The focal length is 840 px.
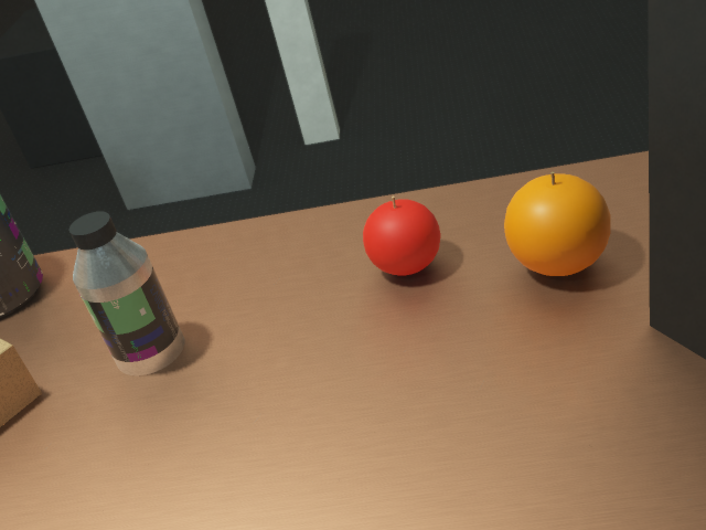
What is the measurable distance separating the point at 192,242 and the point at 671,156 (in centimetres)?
46.8

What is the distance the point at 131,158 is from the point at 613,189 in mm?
1687

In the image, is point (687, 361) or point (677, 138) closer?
point (677, 138)

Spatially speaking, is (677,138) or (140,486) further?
(140,486)

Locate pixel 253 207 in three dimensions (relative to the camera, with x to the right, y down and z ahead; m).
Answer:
(-0.256, -0.149, 2.179)

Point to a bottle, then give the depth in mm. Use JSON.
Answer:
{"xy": [124, 297], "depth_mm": 625}

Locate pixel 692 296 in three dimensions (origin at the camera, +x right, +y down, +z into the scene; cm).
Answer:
(21.9, 2.0, 53.7)

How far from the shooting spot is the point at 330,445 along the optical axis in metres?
0.567

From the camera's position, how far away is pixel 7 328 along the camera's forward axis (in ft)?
2.496

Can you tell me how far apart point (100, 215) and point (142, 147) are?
162.2 centimetres

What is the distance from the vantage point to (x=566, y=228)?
0.607m

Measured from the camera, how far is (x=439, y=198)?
78.2cm

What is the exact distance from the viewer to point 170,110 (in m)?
2.121

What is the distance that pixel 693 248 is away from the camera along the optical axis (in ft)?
1.691

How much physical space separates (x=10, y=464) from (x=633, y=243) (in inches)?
19.75

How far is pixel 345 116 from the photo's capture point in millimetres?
2486

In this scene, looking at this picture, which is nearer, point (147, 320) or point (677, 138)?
point (677, 138)

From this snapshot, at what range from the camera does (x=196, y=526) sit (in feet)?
1.763
